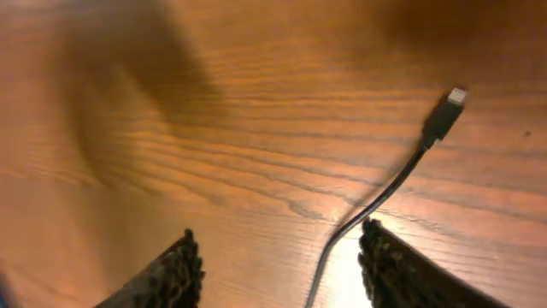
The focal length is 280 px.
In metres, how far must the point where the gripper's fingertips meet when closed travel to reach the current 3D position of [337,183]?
0.112

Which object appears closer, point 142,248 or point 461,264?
point 461,264

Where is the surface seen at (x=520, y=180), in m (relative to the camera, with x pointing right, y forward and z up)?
(0.133, 0.146, -0.015)

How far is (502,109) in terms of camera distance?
0.146m

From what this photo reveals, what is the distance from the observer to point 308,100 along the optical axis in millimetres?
197

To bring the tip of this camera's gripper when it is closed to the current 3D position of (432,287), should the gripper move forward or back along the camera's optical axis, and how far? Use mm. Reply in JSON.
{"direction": "back", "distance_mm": 38}

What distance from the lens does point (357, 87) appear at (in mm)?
180

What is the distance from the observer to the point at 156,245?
306 millimetres

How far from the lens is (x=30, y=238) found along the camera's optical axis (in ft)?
1.561

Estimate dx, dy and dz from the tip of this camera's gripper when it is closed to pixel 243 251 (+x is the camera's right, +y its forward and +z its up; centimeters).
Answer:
(-2.5, 15.2, -5.3)

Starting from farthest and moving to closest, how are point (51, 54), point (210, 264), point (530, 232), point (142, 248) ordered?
point (51, 54) → point (142, 248) → point (210, 264) → point (530, 232)

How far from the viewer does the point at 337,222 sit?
200mm

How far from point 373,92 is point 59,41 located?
1.246ft

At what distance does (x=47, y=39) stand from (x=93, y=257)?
0.967ft

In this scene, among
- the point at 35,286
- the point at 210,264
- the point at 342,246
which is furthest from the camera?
the point at 35,286

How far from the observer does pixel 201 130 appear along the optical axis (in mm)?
249

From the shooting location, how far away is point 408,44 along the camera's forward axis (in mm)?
162

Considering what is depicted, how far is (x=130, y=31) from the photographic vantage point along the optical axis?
27.5cm

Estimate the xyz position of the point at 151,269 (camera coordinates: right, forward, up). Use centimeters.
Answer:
(-3.1, 7.2, -3.1)

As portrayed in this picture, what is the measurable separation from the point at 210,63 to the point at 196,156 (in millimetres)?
84

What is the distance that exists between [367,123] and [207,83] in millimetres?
137

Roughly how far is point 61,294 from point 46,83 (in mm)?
338

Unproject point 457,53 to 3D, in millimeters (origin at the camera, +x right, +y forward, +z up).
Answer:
(103, 152, 55)

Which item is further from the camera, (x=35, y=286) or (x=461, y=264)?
(x=35, y=286)

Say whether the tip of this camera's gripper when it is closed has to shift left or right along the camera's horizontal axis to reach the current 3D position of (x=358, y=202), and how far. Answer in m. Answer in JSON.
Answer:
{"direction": "right", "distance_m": 0.060}

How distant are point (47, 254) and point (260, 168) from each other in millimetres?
453
